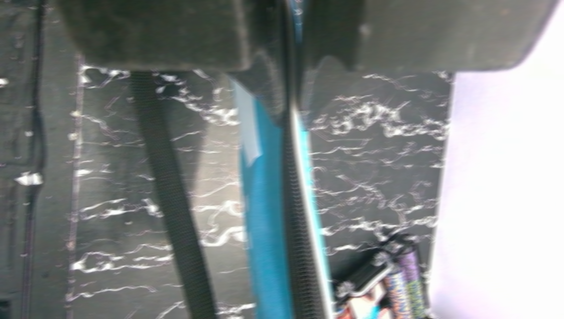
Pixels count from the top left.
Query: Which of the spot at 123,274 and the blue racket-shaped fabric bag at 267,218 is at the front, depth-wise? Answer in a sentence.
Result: The nearer one is the blue racket-shaped fabric bag at 267,218.
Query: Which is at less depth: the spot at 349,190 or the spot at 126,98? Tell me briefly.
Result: It's the spot at 126,98.
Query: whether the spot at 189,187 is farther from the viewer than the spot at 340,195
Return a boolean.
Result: False
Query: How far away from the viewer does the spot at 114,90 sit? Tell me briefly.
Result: About 321 mm from the camera.
